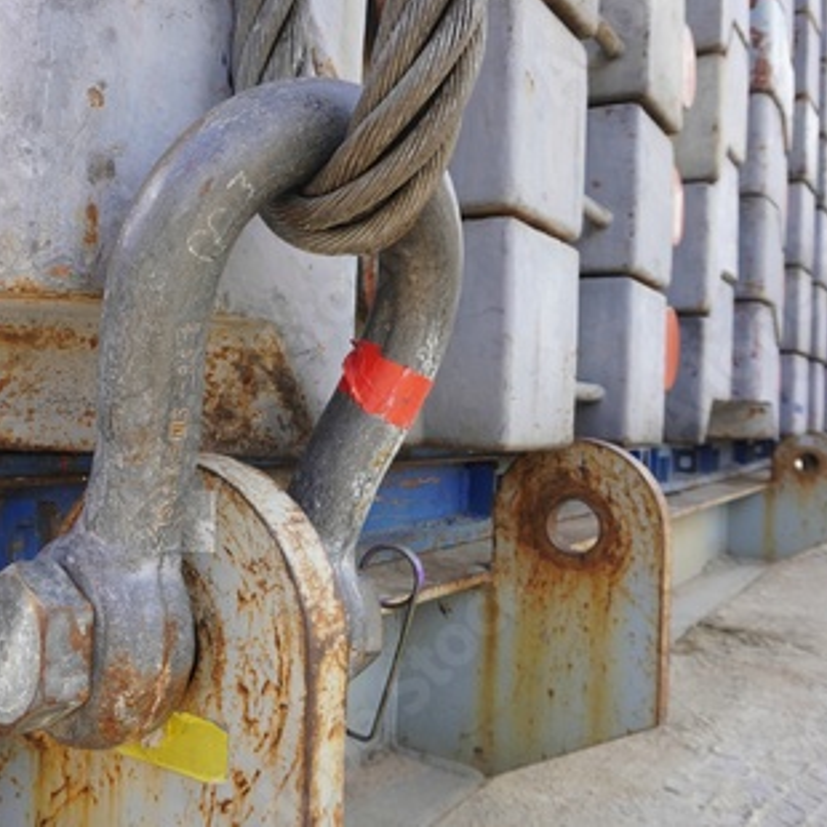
How far do you reckon the yellow plastic tag located at <185, 748> is from the rusty bolt located at <30, 646>? Roughly is fine.
Approx. 0.13 metres
